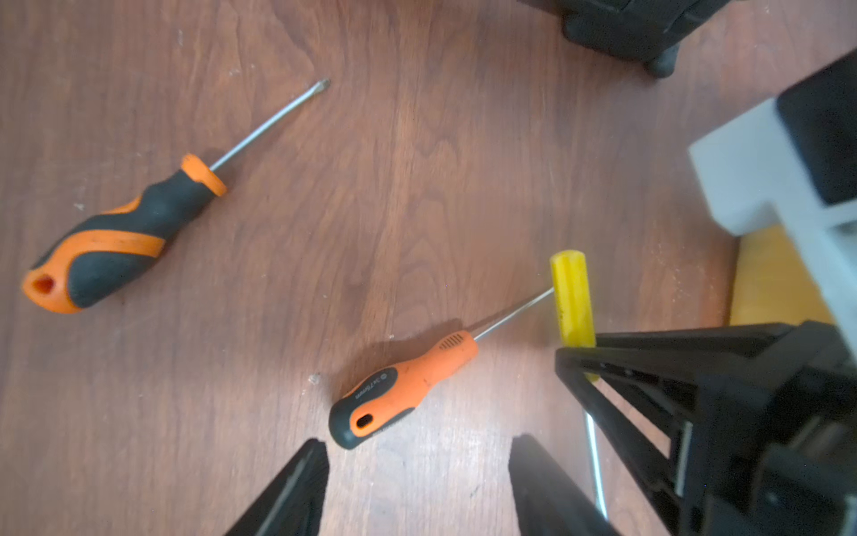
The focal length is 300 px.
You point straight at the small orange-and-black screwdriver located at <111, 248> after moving 12.5 centimetres to the left and 4.3 centimetres up.
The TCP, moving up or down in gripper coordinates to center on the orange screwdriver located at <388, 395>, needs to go 2.4 centimetres down.
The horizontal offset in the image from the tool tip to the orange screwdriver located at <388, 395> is 1.6 centimetres to the left.
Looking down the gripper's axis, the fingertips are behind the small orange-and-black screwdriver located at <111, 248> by 5.0 centimetres.
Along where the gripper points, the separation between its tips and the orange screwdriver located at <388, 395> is 4.2 centimetres.
